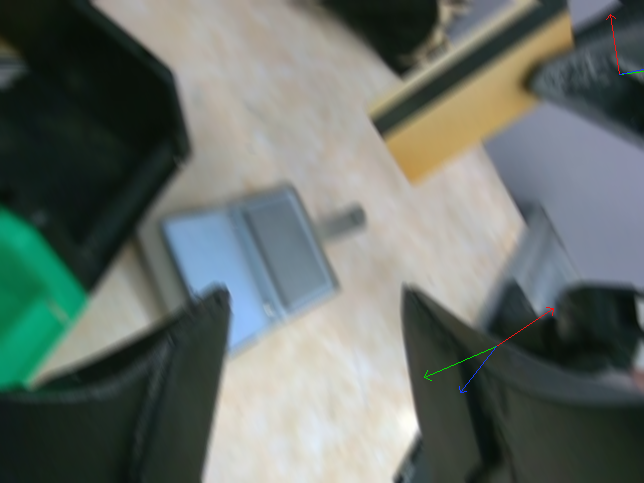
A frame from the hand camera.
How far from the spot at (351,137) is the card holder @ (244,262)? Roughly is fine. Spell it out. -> eight inches
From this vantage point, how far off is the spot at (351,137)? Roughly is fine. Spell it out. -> eighteen inches
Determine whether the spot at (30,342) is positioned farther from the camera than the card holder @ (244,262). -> no
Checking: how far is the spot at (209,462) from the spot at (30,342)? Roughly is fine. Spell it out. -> six inches
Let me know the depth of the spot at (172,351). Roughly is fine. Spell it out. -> four inches
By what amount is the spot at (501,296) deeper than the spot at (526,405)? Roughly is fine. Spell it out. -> twenty inches
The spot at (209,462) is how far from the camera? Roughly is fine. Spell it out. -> eleven inches
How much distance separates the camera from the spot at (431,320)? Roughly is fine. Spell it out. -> four inches
